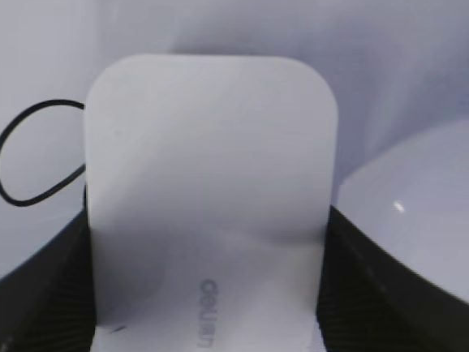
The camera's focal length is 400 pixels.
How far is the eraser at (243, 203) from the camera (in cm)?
9.9
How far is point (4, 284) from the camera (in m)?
0.077
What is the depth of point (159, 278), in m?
0.102
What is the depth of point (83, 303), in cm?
9.2
